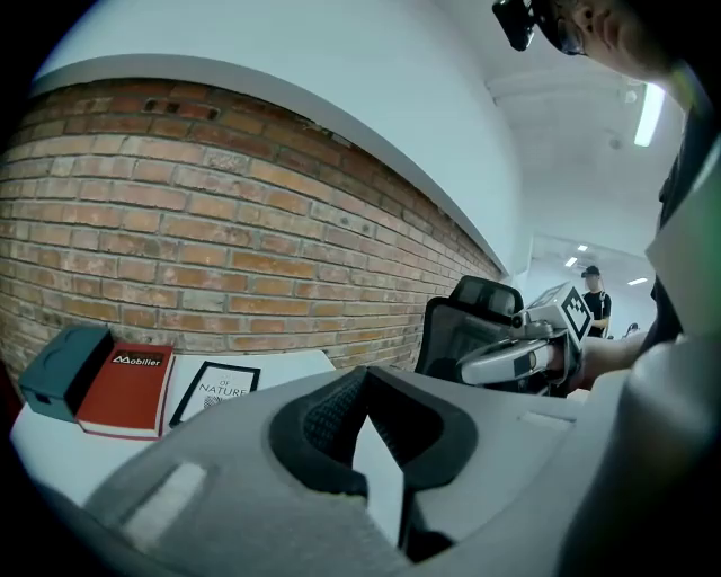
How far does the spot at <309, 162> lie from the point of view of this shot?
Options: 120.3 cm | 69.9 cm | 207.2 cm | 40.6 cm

40.6 cm

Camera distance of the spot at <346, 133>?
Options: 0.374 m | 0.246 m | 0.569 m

0.374 m

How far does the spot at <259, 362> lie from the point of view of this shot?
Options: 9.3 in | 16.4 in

16.4 in

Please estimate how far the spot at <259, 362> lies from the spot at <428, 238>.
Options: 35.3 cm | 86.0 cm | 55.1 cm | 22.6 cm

86.0 cm

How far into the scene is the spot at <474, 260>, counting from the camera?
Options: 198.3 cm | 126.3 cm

126.3 cm

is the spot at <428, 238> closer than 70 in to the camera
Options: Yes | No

Yes

